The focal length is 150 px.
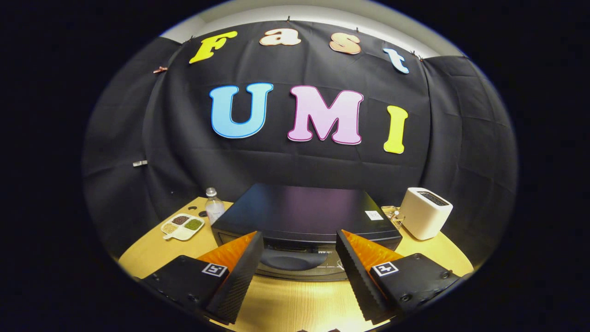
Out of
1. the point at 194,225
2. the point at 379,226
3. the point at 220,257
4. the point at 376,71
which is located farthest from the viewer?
the point at 376,71

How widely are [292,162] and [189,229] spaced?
541mm

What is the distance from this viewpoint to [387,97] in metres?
0.632

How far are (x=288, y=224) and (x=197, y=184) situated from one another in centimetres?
67.3

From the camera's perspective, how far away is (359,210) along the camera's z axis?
0.277 m

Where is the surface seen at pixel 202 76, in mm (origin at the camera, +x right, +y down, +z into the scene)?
(-520, -591, 514)

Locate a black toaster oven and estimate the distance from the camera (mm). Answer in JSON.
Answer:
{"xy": [299, 212], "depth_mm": 271}

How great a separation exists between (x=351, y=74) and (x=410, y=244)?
0.897 m

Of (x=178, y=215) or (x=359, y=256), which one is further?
(x=178, y=215)

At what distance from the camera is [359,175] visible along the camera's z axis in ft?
2.410

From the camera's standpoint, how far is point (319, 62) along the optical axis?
22.17 inches

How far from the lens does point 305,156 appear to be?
2.277 ft

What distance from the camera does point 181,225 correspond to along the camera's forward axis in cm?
38.2

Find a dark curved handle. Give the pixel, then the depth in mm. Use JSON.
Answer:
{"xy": [293, 260], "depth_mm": 167}

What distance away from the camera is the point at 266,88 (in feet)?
1.934

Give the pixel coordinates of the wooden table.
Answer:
(295, 304)

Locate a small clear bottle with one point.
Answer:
(214,206)

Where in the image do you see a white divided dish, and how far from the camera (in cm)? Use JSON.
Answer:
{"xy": [183, 226], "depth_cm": 37.8}

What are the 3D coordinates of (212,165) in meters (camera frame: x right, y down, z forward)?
(-0.422, -0.039, 0.651)

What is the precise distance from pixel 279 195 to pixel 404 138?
2.620ft

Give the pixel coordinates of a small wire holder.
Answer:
(392, 215)

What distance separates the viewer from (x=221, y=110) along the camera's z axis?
59.4 centimetres

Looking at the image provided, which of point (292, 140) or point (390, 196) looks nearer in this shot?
point (292, 140)
